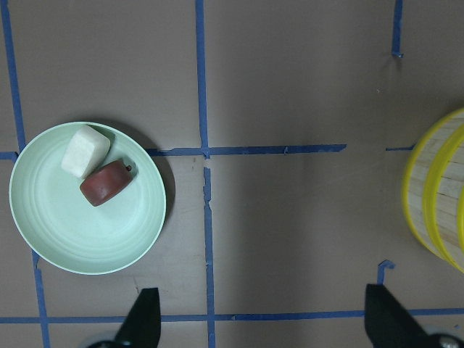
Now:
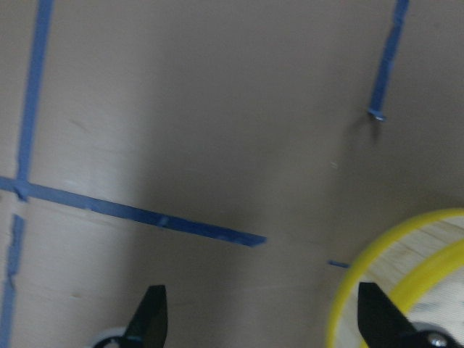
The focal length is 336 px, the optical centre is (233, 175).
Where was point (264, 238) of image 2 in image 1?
[345, 145]
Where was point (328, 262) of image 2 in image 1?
[386, 150]
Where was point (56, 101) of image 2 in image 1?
[212, 97]
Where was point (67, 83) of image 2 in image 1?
[216, 85]
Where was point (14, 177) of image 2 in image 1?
[200, 146]
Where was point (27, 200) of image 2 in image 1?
[209, 157]
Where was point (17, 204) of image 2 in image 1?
[204, 161]
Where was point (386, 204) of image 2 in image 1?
[414, 106]
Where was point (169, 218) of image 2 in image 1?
[288, 147]
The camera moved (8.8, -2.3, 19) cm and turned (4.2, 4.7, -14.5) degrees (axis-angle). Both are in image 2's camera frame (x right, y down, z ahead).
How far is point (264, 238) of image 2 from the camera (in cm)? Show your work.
Match in image 1: (345, 145)
Lens distortion: small
With the camera's turn undone = (345, 145) rotated by (-4.2, -4.7, 14.5) degrees = (316, 195)
Shift in x = 316 - 264 = 52 px
Pixels from centre = 316 - 233 = 83 px
Depth = (focal length × move right - pixels from centre × move ahead) / shift = (336 × 8.8 - 83 × 19) / 52 = (2956.8 - 1577) / 52 = 1379.8 / 52 = 26.5 cm
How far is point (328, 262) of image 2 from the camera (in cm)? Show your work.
Match in image 1: (386, 150)
Lens distortion: small
With the camera's turn undone = (386, 150) rotated by (-4.2, -4.7, 14.5) degrees = (353, 209)
Shift in y = 209 - 262 = -53 px
Pixels from centre = 209 - 175 = 34 px
Depth = (focal length × move down - pixels from centre × move ahead) / shift = (336 × (-2.3) - 34 × 19) / (-53) = (-772.8 - 646) / (-53) = -1418.8 / (-53) = 26.8 cm
